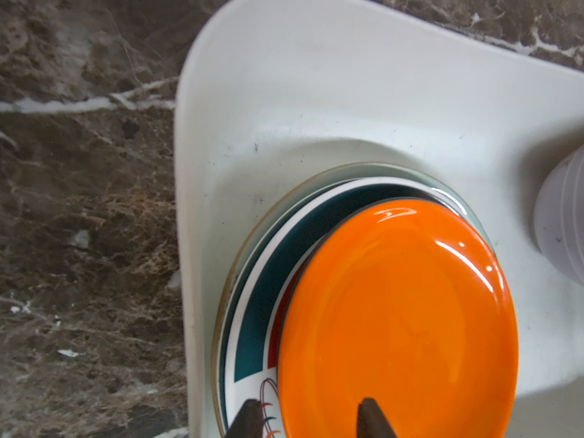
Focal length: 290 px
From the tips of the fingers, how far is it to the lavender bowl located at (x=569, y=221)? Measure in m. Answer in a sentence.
From the fingertips, the distance to the lavender bowl located at (x=569, y=221) comes to 0.216 meters.
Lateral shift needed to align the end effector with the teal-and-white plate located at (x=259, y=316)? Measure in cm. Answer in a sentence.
With respect to the gripper tips, the lateral displacement of the teal-and-white plate located at (x=259, y=316) is 2.2 centimeters to the left.
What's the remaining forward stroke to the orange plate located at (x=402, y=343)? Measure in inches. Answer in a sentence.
Along the gripper's pointing direction, the orange plate located at (x=402, y=343) lies ahead of the fingertips by 2.3 inches.
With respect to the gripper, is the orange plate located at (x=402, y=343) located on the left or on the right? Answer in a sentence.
Relative to my fingers, the orange plate located at (x=402, y=343) is on my right.
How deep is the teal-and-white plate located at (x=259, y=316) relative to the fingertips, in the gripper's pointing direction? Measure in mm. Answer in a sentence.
Along the gripper's pointing direction, the teal-and-white plate located at (x=259, y=316) lies ahead of the fingertips by 43 millimeters.
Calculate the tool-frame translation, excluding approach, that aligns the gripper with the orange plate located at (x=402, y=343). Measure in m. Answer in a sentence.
Move the gripper 0.053 meters to the right and 0.026 meters down.
